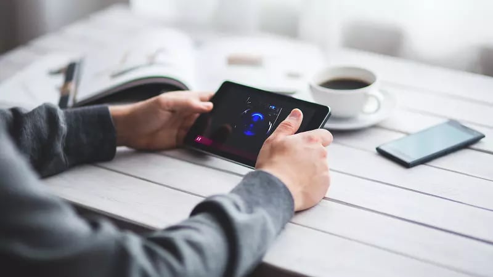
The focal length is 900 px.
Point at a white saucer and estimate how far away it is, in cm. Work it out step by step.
Pixel: (364, 117)
Edge pixels: (325, 128), (395, 104)
Span in pixels = √((395 - 325)² + (128 - 104)²) = 74 px
True span ≈ 10.5 cm
Depth = focal length × true span / span in pixels = 900 × 10.5 / 74 = 127.7 cm
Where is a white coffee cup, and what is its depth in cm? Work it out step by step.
Pixel: (346, 96)
Edge pixels: (310, 85), (382, 96)
Span in pixels = √((382 - 310)² + (96 - 85)²) = 73 px
True span ≈ 10.2 cm
Depth = focal length × true span / span in pixels = 900 × 10.2 / 73 = 125.8 cm
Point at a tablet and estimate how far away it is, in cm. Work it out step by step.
Pixel: (247, 122)
Edge pixels: (185, 136), (328, 107)
Span in pixels = √((328 - 185)² + (136 - 107)²) = 146 px
True span ≈ 19.1 cm
Depth = focal length × true span / span in pixels = 900 × 19.1 / 146 = 117.7 cm
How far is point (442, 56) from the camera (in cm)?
158.1
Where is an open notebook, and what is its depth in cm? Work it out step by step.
Pixel: (191, 65)
Edge pixels: (76, 72), (322, 58)
Span in pixels = √((322 - 76)² + (72 - 58)²) = 246 px
True span ≈ 37.7 cm
Depth = focal length × true span / span in pixels = 900 × 37.7 / 246 = 137.9 cm
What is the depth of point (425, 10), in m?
1.551
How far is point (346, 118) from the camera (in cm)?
125.6
